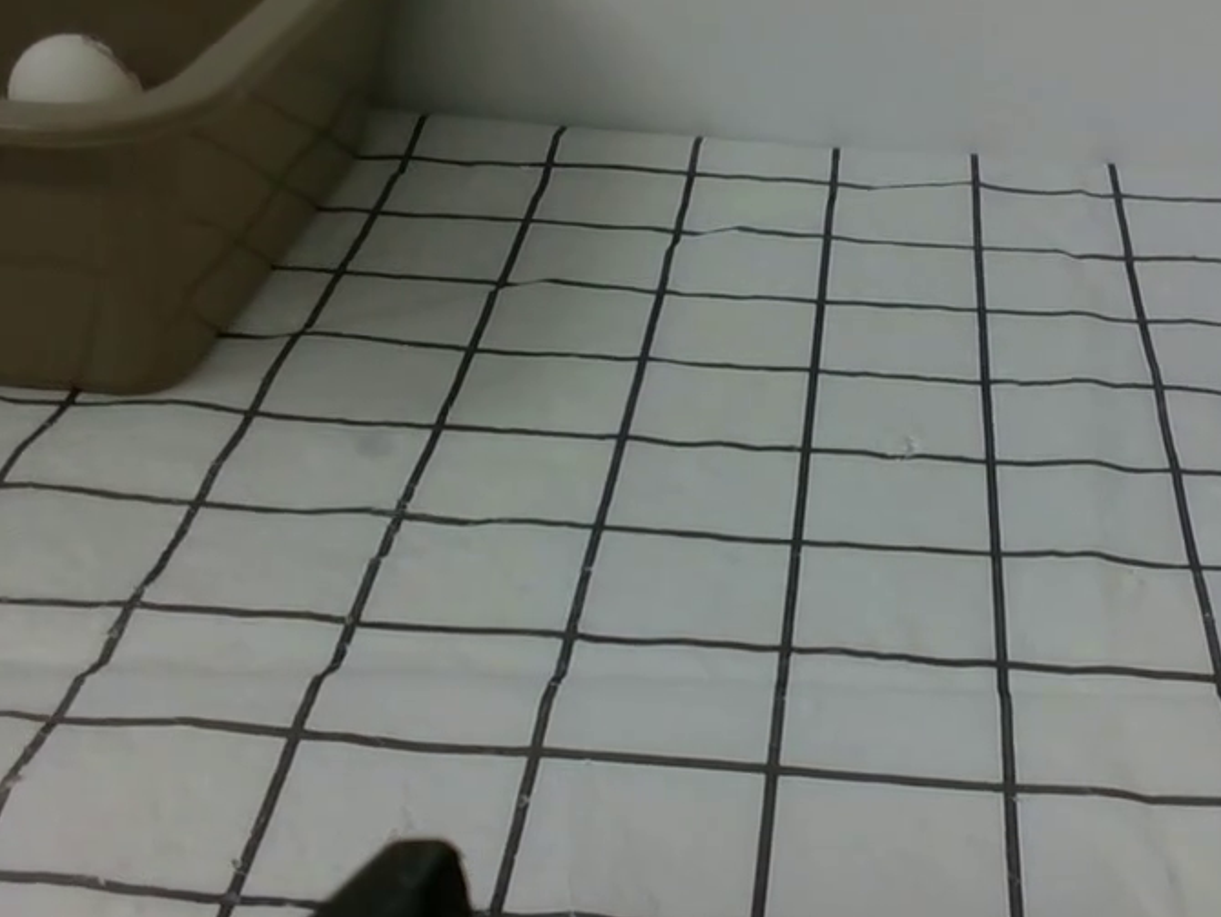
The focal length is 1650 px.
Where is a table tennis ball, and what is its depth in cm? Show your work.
Pixel: (71, 70)
Edge pixels: (13, 69), (128, 69)
Span in pixels = 128 − 13 = 115 px
Real span ≈ 3.2 cm
Depth = focal length × real span / span in pixels = 1650 × 3.2 / 115 = 45.9 cm
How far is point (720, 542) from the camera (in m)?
0.393
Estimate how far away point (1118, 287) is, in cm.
50.3
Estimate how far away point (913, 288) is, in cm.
49.9
